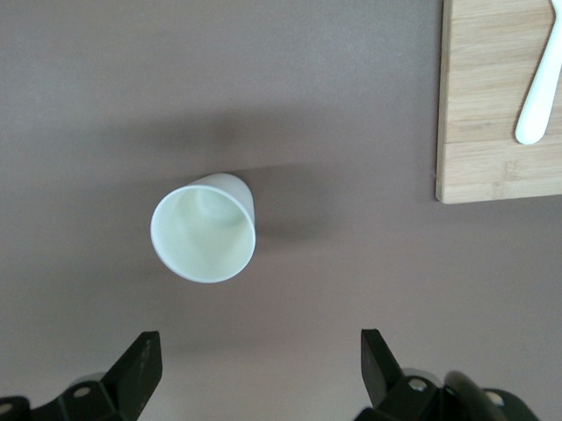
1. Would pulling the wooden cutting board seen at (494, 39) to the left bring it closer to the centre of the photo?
yes
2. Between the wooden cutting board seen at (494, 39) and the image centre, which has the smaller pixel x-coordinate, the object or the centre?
the centre
